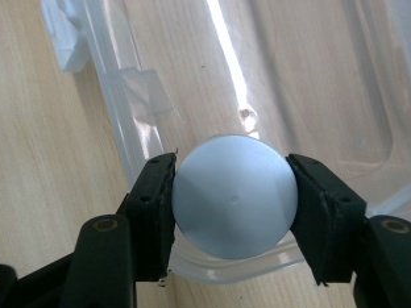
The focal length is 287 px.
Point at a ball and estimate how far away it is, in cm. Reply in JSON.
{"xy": [233, 197], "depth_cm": 8.4}
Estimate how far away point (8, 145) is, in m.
0.223
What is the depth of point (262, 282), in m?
0.224
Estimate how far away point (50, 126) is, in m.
0.223
